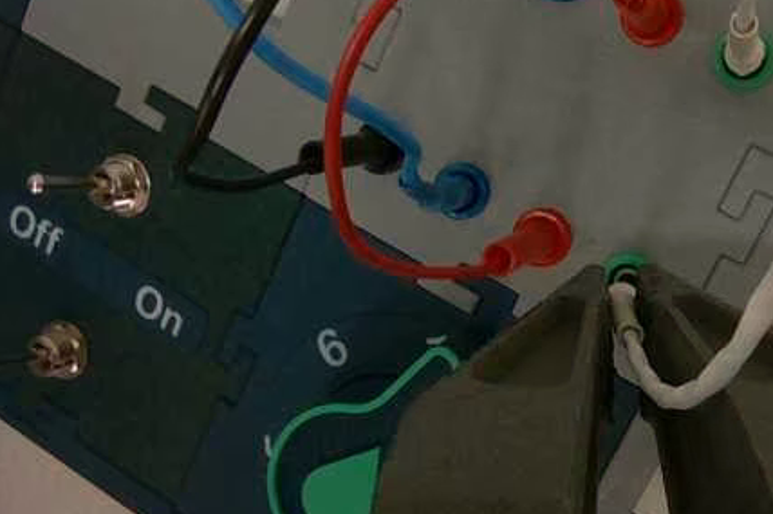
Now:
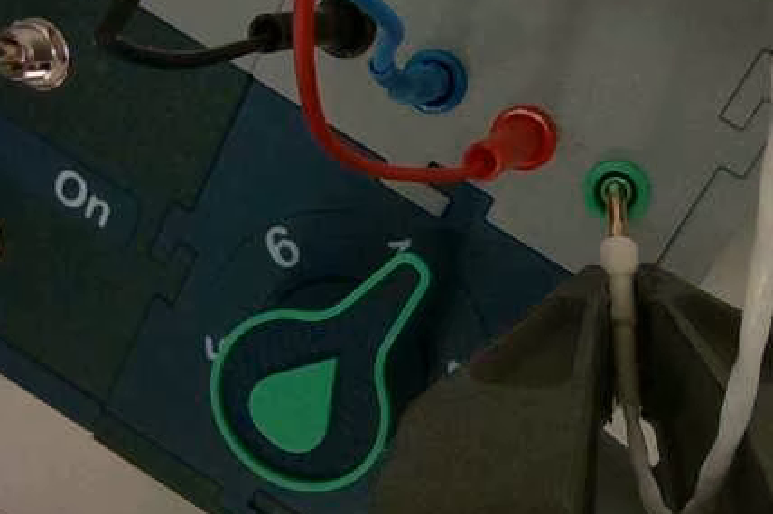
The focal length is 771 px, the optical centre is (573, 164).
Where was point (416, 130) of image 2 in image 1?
[446, 235]
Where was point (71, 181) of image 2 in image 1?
[149, 295]
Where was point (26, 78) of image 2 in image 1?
[114, 206]
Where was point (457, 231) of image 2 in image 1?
[487, 326]
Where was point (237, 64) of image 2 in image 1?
[291, 184]
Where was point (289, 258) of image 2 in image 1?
[339, 358]
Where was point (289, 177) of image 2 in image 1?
[337, 283]
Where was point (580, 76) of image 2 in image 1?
[589, 179]
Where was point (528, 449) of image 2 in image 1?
on the gripper
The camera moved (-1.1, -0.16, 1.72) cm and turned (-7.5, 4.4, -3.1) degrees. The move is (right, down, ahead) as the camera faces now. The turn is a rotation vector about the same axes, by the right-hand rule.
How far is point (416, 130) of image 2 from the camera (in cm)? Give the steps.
Match in image 1: (446, 235)
Lens distortion: small
Corrected for the turn = (446, 235) rotated by (7.5, -4.4, 3.1) degrees = (384, 126)
Shift in x = 384 − 416 = -32 px
Pixels from centre = 384 − 573 = -189 px
Depth = (focal length × move right − pixels from centre × move ahead) / shift = (771 × (-1.1) − (-189) × 1.72) / (-32) = (-848.1 − (-325.08)) / (-32) = -523.02 / (-32) = 16.3 cm
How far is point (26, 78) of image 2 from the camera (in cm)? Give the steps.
Match in image 1: (114, 206)
Lens distortion: small
Corrected for the turn = (114, 206) rotated by (7.5, -4.4, 3.1) degrees = (29, 77)
Shift in x = 29 − 26 = 3 px, too small to triangulate
Depth ≈ 18.3 cm
